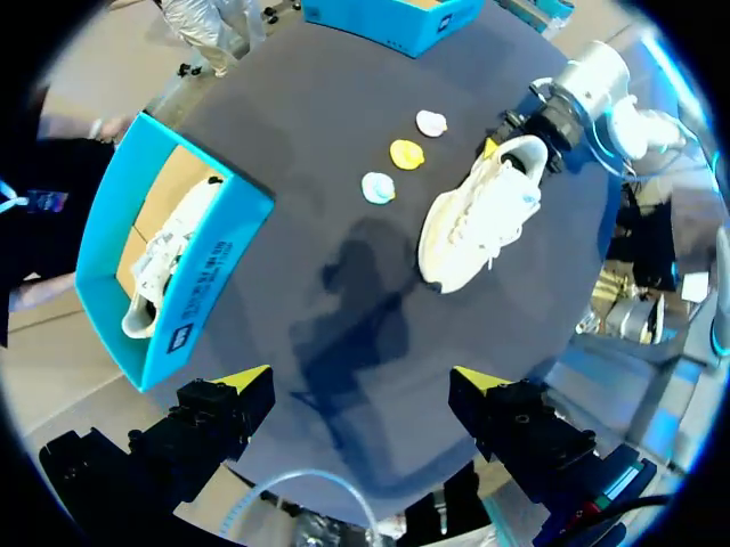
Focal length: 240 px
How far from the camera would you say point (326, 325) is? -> Close to 0.368 m.
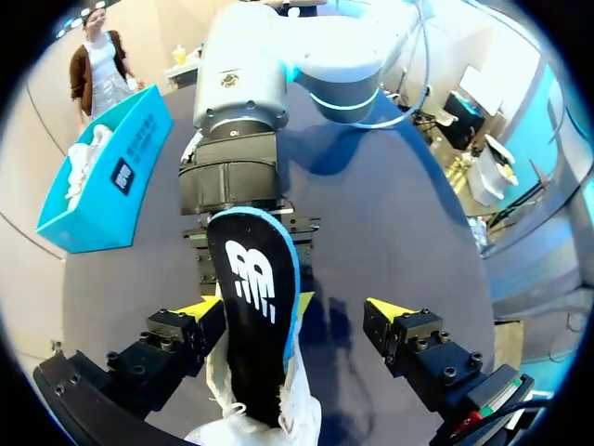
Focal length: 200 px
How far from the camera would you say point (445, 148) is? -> Close to 1.564 m.
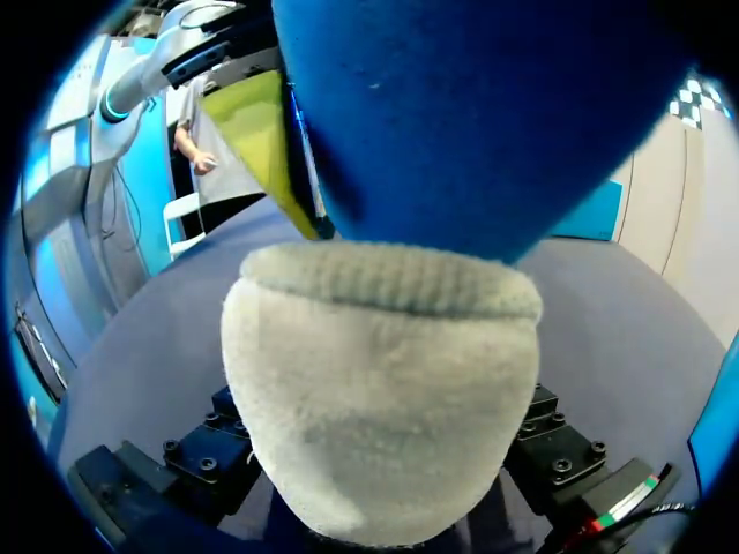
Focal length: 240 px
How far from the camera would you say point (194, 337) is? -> Close to 0.173 m.
